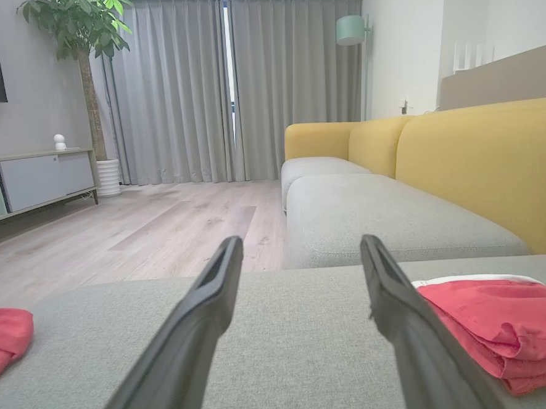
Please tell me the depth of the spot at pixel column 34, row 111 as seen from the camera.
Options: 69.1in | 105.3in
105.3in
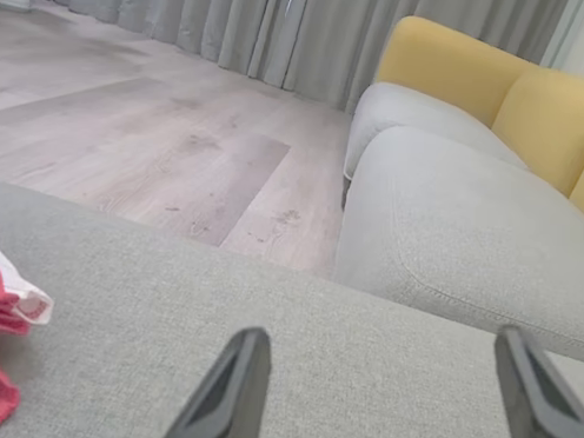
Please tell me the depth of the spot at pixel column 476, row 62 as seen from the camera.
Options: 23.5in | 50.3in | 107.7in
107.7in
